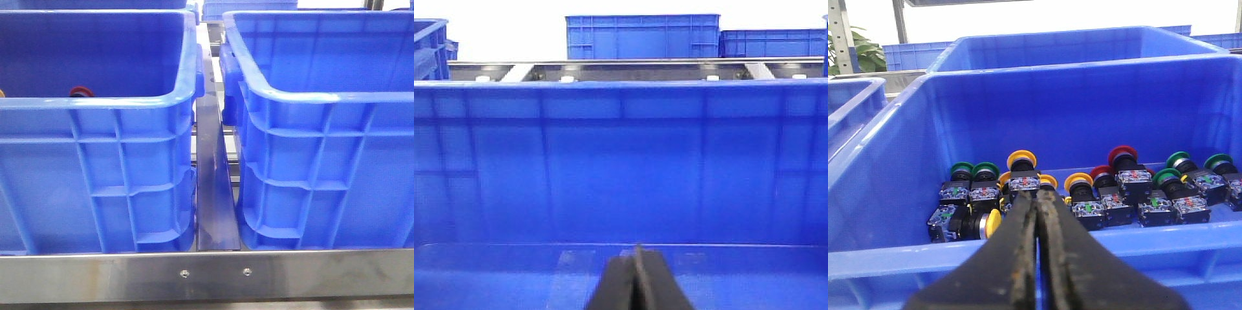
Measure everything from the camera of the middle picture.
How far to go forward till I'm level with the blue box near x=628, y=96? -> 13.3 inches
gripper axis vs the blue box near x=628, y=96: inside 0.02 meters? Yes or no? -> no
